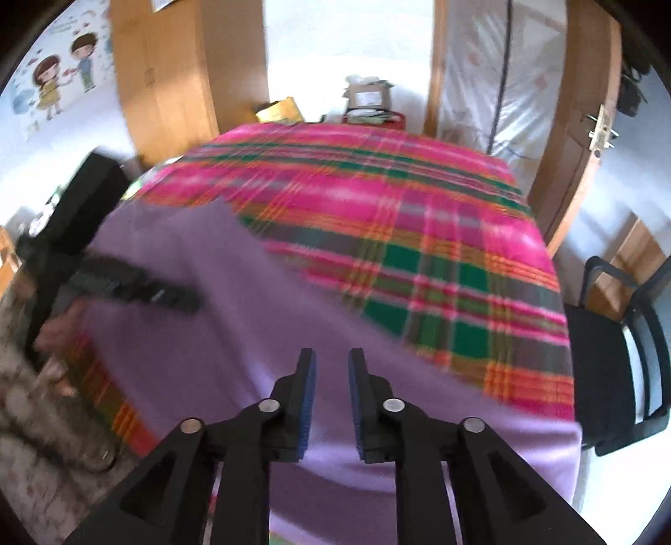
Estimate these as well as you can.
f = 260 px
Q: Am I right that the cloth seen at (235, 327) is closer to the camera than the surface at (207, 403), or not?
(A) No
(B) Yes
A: A
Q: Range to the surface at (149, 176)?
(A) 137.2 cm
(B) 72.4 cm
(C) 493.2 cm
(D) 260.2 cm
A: B
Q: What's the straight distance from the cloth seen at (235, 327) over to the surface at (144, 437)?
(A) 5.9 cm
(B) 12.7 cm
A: B
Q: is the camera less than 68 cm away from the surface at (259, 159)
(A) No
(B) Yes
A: B
